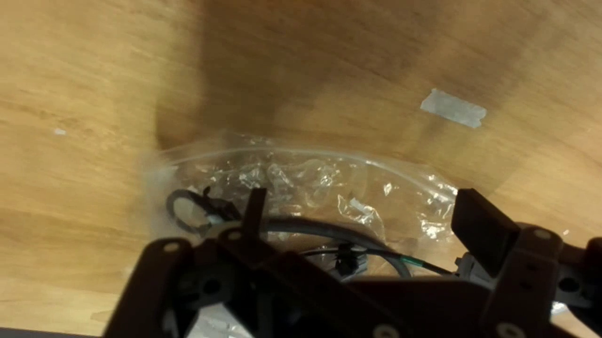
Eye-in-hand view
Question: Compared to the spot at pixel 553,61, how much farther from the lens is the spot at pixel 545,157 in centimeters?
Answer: 4.2 cm

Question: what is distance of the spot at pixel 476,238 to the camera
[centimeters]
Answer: 14.1 cm

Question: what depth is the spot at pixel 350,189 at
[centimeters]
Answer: 22.2 cm

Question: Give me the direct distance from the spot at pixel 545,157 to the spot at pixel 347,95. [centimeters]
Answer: 14.2 cm

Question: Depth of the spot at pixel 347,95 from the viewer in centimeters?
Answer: 18.0 cm

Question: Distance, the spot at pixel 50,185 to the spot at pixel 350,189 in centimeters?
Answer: 17.5 cm

